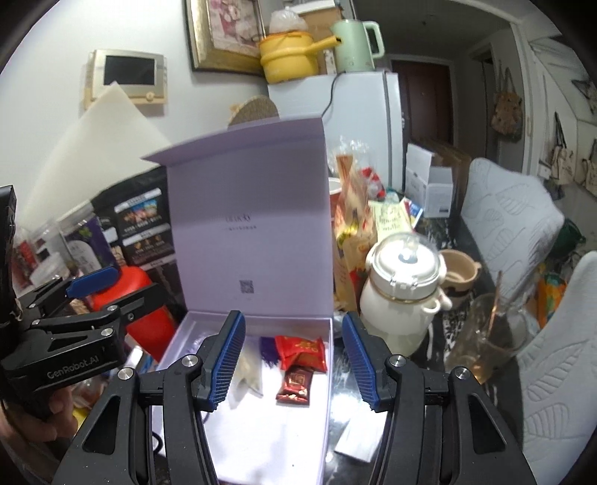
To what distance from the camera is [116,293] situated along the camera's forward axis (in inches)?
9.11

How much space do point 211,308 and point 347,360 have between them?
0.208 m

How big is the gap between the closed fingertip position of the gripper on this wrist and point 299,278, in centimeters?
15.2

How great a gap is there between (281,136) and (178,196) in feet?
0.539

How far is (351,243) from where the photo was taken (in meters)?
0.254

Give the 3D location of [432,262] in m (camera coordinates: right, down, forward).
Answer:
(0.144, 0.008, 0.208)

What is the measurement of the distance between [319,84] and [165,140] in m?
0.587

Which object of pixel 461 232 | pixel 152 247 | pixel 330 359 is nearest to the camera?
pixel 330 359

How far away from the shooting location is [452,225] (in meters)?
0.543

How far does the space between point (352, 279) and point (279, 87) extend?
2.754 feet

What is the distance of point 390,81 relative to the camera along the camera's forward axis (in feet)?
1.939

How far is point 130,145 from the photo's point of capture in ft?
1.205

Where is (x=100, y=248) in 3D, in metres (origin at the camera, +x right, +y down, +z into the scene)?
(-0.250, -0.008, 0.221)

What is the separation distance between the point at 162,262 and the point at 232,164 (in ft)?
0.608

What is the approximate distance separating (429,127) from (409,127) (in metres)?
0.319

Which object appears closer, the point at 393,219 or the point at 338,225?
the point at 338,225

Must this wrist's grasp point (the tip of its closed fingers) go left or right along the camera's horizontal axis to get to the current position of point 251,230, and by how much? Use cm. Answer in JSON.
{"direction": "left", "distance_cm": 5.2}

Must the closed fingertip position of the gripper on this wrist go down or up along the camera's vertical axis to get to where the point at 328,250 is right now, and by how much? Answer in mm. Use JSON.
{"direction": "up", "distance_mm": 41}

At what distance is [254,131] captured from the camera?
21.7 cm

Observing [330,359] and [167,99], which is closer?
[330,359]

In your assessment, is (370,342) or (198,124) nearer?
(370,342)

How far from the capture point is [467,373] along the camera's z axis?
0.060 m

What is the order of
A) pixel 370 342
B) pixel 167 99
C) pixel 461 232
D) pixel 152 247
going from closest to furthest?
pixel 370 342 → pixel 152 247 → pixel 167 99 → pixel 461 232

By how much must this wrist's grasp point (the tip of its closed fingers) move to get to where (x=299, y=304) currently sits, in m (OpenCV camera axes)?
(0.006, 0.027, 0.161)

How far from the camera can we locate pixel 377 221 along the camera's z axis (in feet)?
1.606

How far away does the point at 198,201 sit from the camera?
0.923ft

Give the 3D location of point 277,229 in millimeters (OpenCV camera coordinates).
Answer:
(-20, -30, 271)
